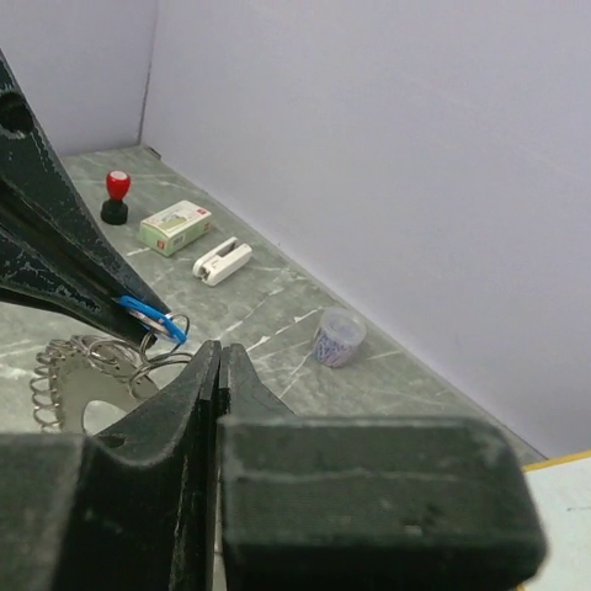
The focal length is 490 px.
width check, the white stapler vs 35 millimeters: is it wider
Reply YES or NO.
YES
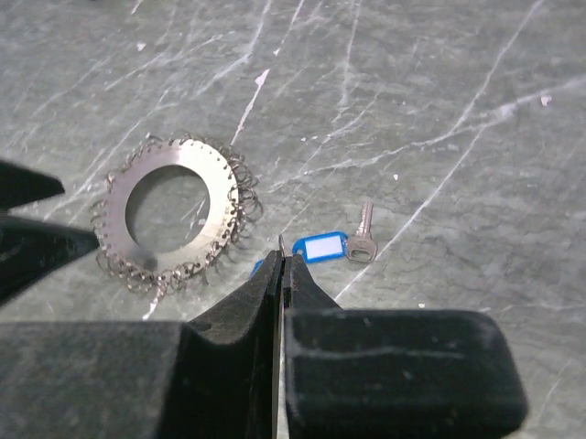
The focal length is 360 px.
width check, the tiny blue-tagged key @ (328, 246) vs 9.4 millimeters: is it wider
Reply YES or NO.
YES
